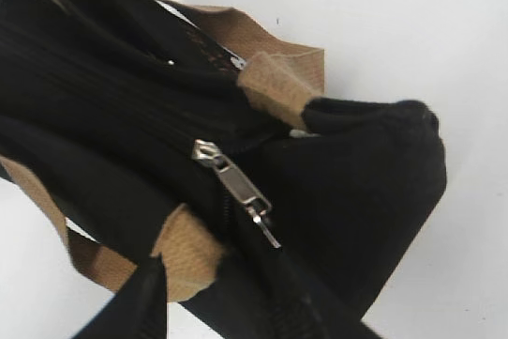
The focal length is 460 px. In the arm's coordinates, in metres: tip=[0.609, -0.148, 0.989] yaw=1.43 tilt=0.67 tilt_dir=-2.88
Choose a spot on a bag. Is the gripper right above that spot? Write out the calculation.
Bag: at (186, 138)
Going straight down, the gripper lands at: (249, 290)
Offset right in the picture ≈ -0.017 m
Offset up in the picture ≈ 0.050 m
Picture right, in the arm's axes = (cos(yaw), sin(yaw)) = (cos(1.43), sin(1.43)) = (0.140, 0.990)
Picture up, in the arm's axes = (-sin(yaw), cos(yaw)) = (-0.990, 0.140)
Move = offset right × picture right + offset up × picture up = -0.017 × (0.140, 0.990) + 0.050 × (-0.990, 0.140) = (-0.052, -0.010) m
Target = tip + move = (0.609, -0.148) + (-0.052, -0.010) = (0.557, -0.158) m
Length of the move = √((-0.052)² + (-0.010)²) = 0.053 m
Lined up (within 0.02 m)? 0.053 ≥ 0.02, so no
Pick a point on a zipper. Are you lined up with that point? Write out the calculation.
Zipper: at (207, 153)
Going straight down, the gripper lands at: (249, 290)
Offset right in the picture ≈ -0.010 m
Offset up in the picture ≈ 0.044 m
Picture right, in the arm's axes = (cos(yaw), sin(yaw)) = (cos(1.43), sin(1.43)) = (0.140, 0.990)
Picture up, in the arm's axes = (-sin(yaw), cos(yaw)) = (-0.990, 0.140)
Move = offset right × picture right + offset up × picture up = -0.010 × (0.140, 0.990) + 0.044 × (-0.990, 0.140) = (-0.045, -0.004) m
Target = tip + move = (0.609, -0.148) + (-0.045, -0.004) = (0.564, -0.152) m
Length of the move = √((-0.045)² + (-0.004)²) = 0.045 m
Lined up (within 0.02 m)? 0.045 ≥ 0.02, so no
